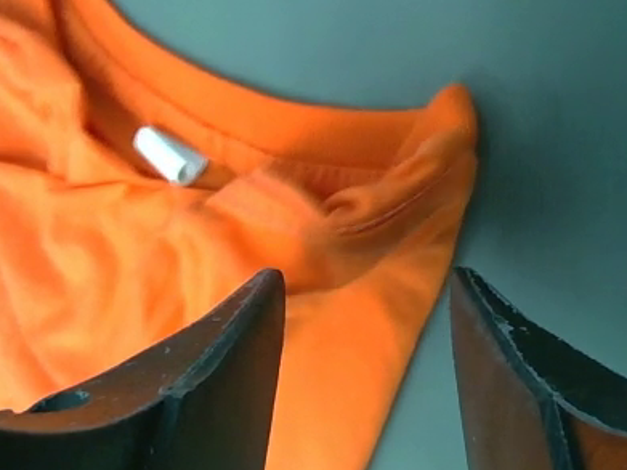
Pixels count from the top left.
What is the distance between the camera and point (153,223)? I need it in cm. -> 22.1 cm or so.
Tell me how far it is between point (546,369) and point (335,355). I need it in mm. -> It comes to 100 mm.
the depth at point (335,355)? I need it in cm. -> About 18.3 cm from the camera.
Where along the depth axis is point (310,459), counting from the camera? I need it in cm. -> It's roughly 19.9 cm from the lens.
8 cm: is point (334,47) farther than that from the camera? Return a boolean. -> True
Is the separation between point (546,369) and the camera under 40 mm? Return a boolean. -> False
